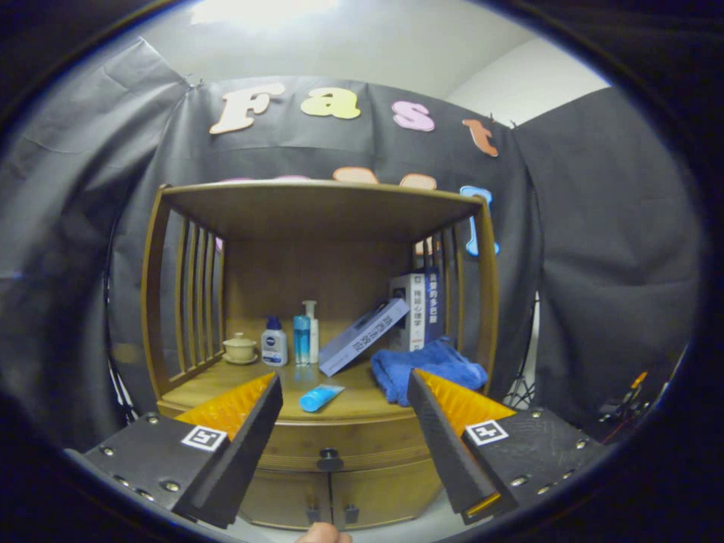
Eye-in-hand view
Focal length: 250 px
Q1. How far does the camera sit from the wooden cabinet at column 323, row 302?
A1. about 66.7 cm

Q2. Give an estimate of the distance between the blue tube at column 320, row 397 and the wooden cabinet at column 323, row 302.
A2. about 36.8 cm

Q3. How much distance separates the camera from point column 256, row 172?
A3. about 64.7 cm

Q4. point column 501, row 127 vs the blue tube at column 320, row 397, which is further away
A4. point column 501, row 127

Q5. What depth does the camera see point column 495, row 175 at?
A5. about 89.3 cm

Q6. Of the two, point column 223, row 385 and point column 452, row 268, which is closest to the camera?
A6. point column 223, row 385

